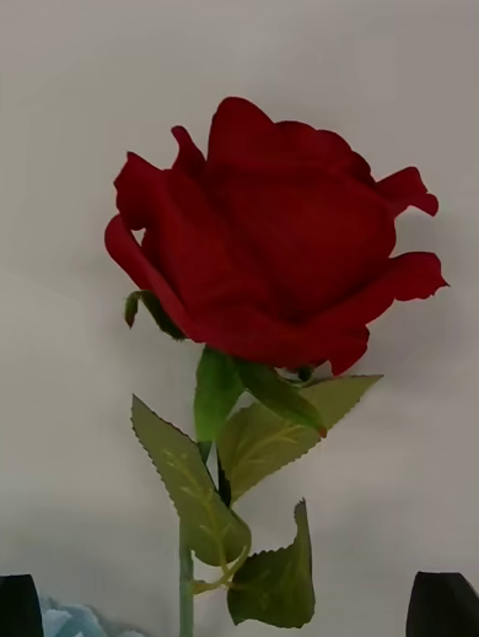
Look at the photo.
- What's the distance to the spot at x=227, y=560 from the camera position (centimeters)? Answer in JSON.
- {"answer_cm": 14.5}
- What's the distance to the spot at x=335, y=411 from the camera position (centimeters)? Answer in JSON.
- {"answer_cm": 17.0}
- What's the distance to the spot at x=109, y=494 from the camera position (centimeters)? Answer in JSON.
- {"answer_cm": 19.6}
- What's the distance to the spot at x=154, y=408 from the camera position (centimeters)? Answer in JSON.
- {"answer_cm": 18.7}
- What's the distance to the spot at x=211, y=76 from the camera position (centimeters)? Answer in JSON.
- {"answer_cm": 16.7}
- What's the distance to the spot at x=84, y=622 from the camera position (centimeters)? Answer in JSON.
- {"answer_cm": 19.9}
